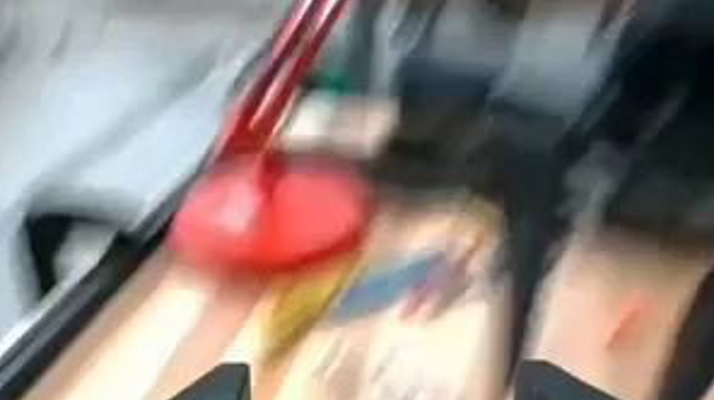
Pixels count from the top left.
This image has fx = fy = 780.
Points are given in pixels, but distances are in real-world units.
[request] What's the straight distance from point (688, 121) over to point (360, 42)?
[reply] 1531 mm
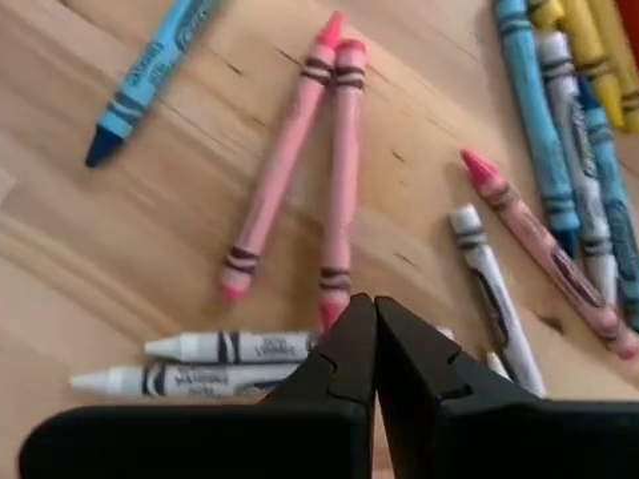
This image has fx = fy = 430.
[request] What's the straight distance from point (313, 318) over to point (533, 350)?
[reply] 77 mm
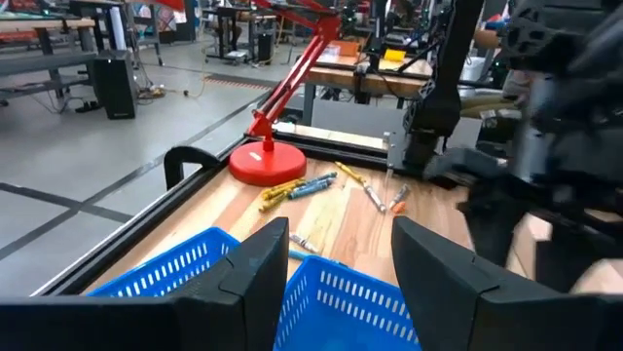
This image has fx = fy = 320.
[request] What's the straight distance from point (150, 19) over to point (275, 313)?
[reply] 5875 mm
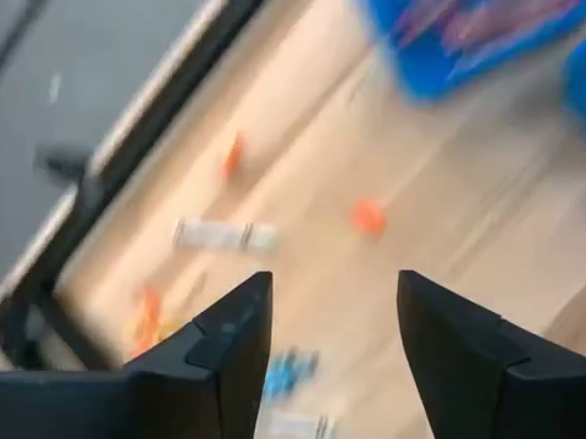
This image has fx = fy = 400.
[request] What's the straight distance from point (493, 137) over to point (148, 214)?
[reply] 282 mm
